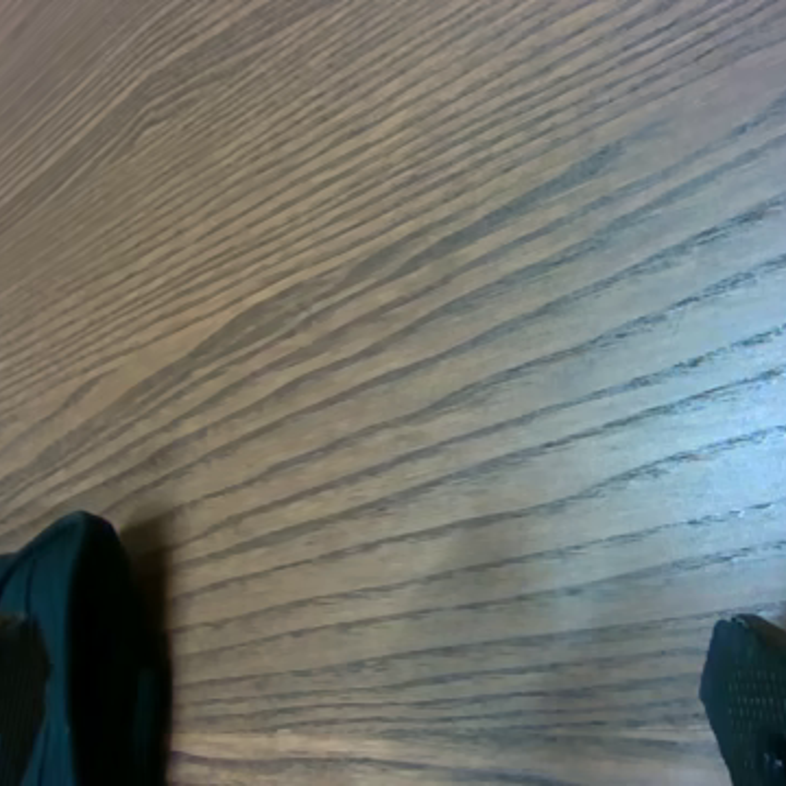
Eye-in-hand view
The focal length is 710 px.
Q: How big is the gap between the gripper tips and the dark cloth @ (64, 581)?
A: about 13.3 cm
